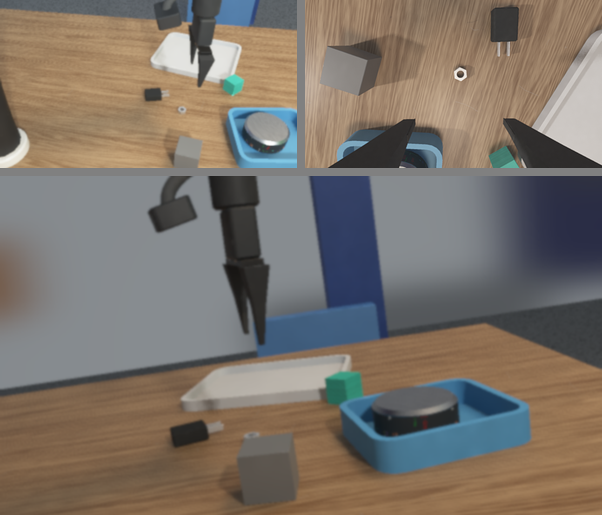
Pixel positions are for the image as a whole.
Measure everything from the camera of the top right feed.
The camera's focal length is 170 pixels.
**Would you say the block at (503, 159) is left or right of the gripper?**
Easy: right.

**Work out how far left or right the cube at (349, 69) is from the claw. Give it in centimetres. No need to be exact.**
Around 12 centimetres left.

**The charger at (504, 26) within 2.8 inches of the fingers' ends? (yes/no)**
no

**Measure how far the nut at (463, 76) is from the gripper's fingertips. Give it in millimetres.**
The nut at (463, 76) is 108 millimetres away.

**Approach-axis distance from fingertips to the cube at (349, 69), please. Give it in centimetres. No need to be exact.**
Looks like 7 centimetres.

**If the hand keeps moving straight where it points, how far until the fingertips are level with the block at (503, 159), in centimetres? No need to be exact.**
Close to 9 centimetres.

